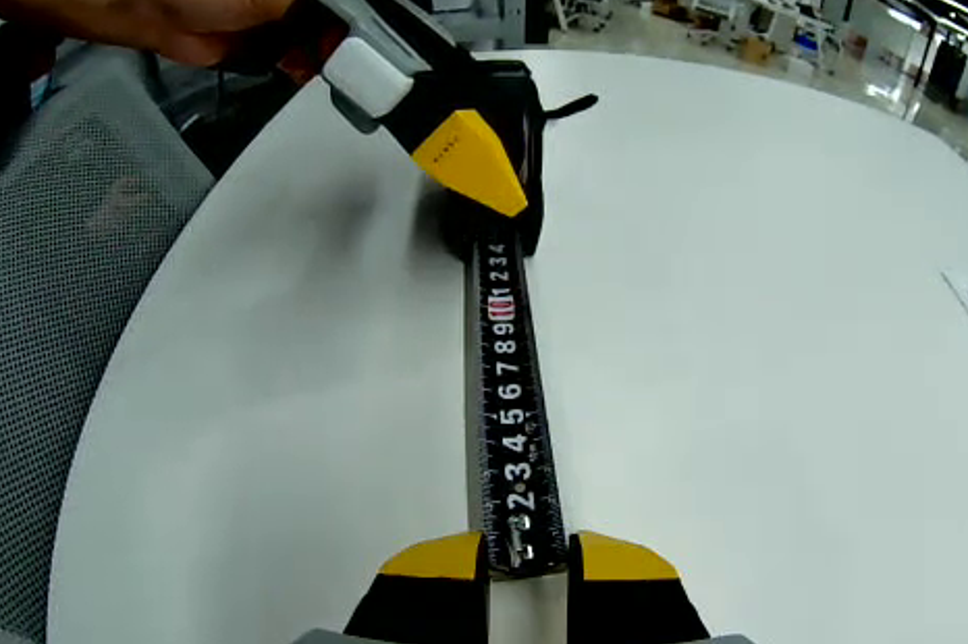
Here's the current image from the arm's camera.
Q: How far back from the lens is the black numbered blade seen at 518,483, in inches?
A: 4.8 in.
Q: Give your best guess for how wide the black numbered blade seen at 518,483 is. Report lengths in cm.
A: 2.4 cm.
